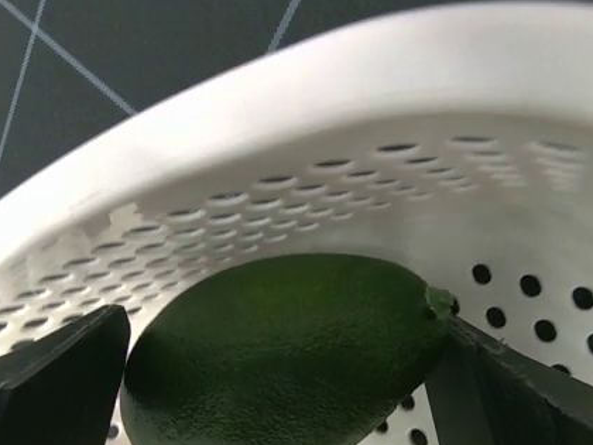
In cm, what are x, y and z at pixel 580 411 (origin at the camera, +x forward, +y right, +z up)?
(8.1, 4.2, -2.8)

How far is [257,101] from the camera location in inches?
3.45

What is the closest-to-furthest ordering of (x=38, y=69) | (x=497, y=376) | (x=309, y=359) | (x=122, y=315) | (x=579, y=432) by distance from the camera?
(x=579, y=432)
(x=497, y=376)
(x=309, y=359)
(x=122, y=315)
(x=38, y=69)

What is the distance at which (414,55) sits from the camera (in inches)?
3.07

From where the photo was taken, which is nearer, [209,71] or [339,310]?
[339,310]

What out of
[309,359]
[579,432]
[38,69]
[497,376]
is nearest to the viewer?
[579,432]

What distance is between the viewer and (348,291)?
0.417 feet

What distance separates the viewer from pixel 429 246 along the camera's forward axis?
15.2 centimetres

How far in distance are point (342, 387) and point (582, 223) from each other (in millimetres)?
69

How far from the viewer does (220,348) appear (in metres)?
0.126

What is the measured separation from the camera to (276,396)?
4.80 inches

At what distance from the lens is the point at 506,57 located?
0.244 ft

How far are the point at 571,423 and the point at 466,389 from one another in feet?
0.132

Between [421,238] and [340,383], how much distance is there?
0.051 meters

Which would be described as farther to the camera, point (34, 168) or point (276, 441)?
point (34, 168)

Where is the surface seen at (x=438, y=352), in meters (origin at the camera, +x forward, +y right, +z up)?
(0.128, 0.033, -0.030)

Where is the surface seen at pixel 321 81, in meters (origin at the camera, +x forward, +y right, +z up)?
(0.083, 0.004, 0.021)

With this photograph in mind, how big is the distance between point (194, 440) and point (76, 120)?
0.147 metres

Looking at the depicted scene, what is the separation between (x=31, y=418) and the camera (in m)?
0.089

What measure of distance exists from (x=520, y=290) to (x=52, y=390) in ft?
0.366

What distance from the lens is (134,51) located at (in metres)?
0.203

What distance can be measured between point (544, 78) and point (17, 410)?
91 millimetres

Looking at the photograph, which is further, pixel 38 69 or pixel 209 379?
pixel 38 69
